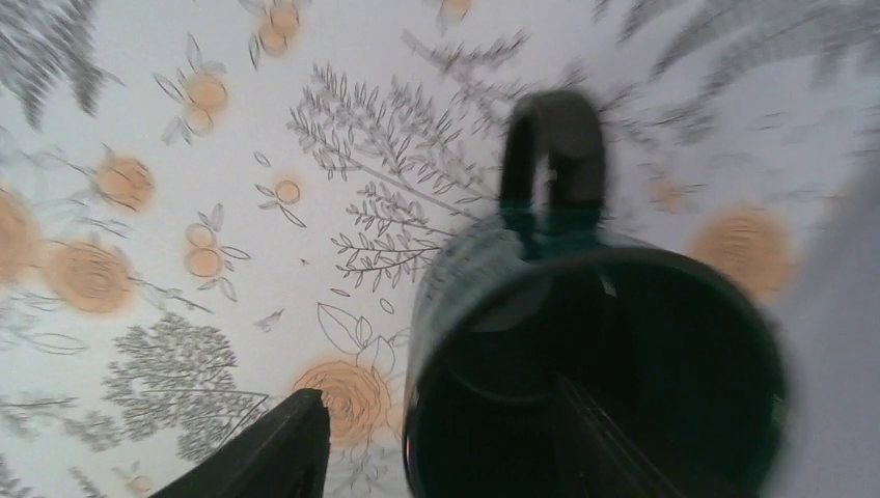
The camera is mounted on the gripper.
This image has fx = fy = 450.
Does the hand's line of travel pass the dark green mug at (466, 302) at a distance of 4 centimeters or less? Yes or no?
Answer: yes
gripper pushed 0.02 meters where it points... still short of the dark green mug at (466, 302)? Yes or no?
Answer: no
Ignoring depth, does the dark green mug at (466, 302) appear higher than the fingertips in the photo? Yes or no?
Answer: yes
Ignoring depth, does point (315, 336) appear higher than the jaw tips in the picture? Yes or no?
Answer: yes
